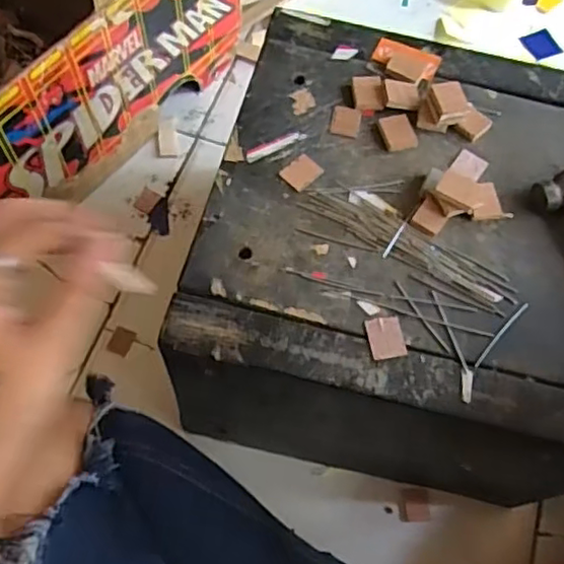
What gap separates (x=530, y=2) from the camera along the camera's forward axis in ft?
2.56

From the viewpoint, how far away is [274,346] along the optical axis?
1.175 ft

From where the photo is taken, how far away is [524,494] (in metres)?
0.51

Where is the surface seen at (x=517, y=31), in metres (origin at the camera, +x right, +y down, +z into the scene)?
(0.278, -0.295, 0.761)

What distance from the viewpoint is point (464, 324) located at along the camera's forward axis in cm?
37.0

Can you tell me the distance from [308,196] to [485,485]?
0.28 m

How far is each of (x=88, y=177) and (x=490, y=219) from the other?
385 millimetres

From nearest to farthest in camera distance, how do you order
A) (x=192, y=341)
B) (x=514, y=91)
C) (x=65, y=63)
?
(x=192, y=341) → (x=514, y=91) → (x=65, y=63)

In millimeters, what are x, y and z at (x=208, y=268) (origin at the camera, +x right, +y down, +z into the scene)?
(-43, -8, 376)

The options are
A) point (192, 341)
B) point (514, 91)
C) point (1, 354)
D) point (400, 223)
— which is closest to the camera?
point (1, 354)

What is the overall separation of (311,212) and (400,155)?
0.07m

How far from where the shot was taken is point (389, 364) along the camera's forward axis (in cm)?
35.8

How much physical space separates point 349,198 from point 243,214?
67 millimetres

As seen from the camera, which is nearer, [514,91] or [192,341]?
[192,341]

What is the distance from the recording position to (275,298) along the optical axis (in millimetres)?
369

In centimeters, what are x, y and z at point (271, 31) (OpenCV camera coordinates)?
(-0.8, -18.0, 46.4)

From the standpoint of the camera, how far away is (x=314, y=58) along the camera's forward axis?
0.45m

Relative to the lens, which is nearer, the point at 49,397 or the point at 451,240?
the point at 49,397

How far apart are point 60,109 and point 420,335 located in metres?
0.35

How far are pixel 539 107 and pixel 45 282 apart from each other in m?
0.35

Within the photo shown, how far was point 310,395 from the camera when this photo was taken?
377 mm

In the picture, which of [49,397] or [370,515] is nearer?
[49,397]

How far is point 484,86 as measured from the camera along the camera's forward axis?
17.86 inches
